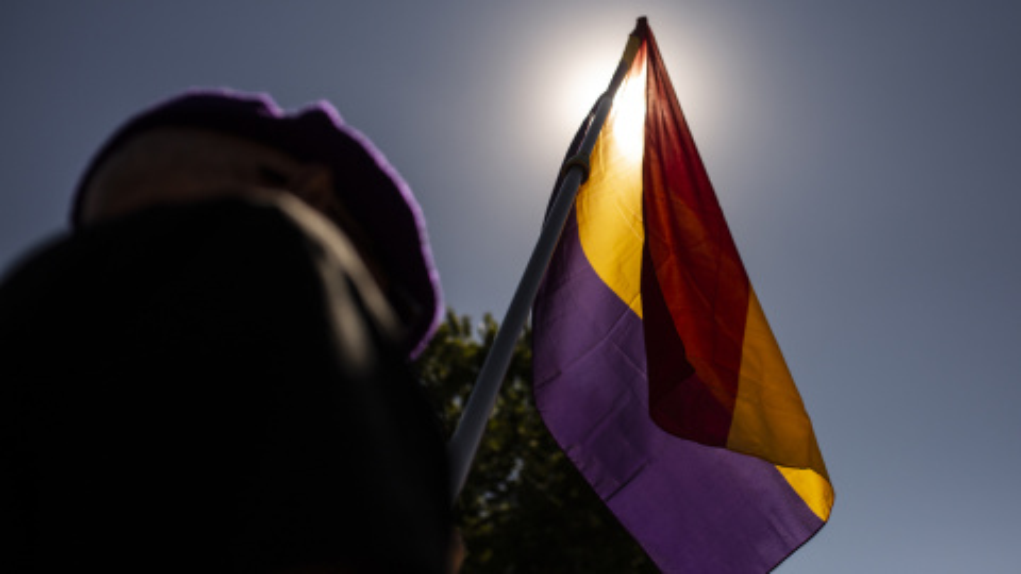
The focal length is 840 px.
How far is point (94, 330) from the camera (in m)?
0.434
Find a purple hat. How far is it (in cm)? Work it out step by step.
Position in the image: (352, 183)
Edges: (173, 98), (437, 277)
Size in pixels = √((437 - 173)² + (277 - 98)²) = 319 px
True size ≈ 23.0 cm
Depth = focal length × true size / size in pixels = 840 × 23.0 / 319 = 60.6 cm
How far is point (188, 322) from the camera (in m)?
0.428
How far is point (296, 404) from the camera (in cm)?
41.0
